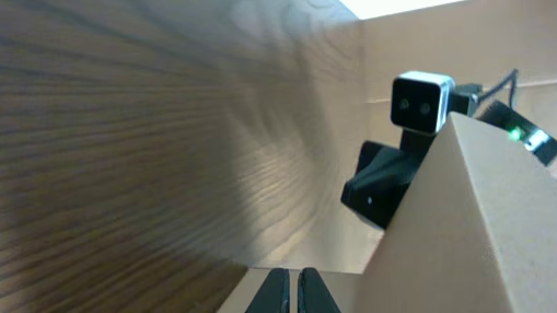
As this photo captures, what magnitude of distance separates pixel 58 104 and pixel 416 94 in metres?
0.229

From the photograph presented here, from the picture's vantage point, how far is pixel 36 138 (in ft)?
0.501

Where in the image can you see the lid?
(486, 258)

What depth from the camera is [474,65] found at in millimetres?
830

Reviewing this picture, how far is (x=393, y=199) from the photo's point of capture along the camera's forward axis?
247 millimetres

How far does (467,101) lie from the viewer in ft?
0.863

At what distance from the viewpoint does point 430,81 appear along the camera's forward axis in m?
0.258

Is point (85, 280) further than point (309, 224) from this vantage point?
No

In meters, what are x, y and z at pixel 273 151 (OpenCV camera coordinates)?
(-0.005, -0.005, 0.369)

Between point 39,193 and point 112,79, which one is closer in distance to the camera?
point 39,193

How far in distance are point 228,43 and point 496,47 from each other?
0.765 metres

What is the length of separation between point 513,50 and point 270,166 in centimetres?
74.4

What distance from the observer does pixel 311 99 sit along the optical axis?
0.499 meters

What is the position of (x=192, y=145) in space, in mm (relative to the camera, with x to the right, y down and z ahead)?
(-60, -8, 249)

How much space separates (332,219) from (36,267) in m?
0.453

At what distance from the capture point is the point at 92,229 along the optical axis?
0.174 meters

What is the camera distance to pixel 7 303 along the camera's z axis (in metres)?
0.138
